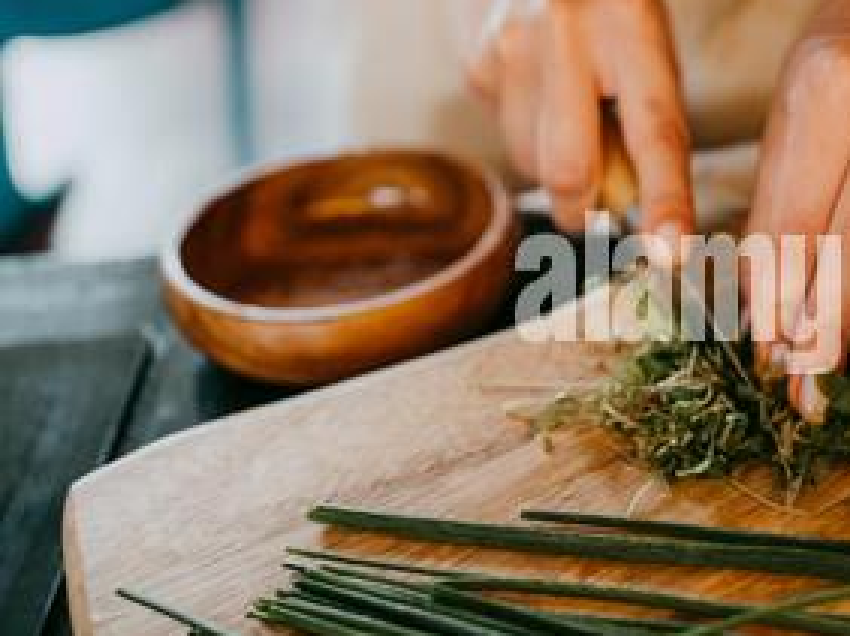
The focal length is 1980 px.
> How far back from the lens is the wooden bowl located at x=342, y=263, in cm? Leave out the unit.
55.1
